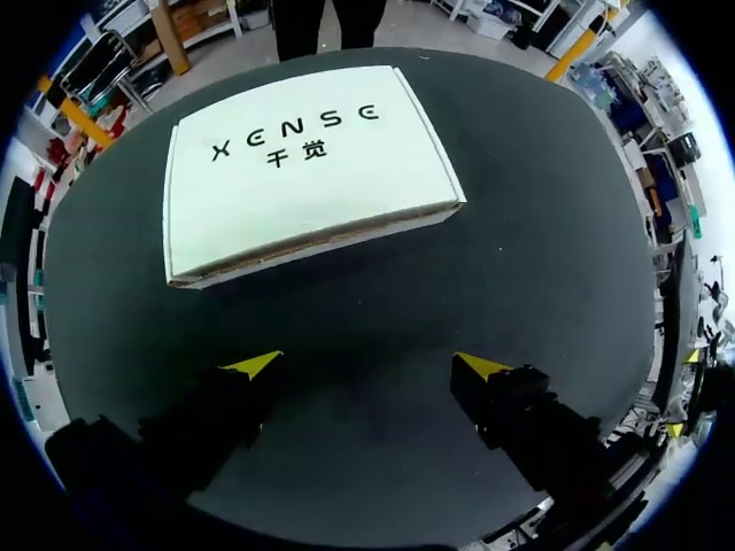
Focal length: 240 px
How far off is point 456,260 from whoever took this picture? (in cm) 17.9 cm
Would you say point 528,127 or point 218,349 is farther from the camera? point 528,127
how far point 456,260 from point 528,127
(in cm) 21.7 cm
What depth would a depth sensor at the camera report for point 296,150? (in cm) 13.0 cm
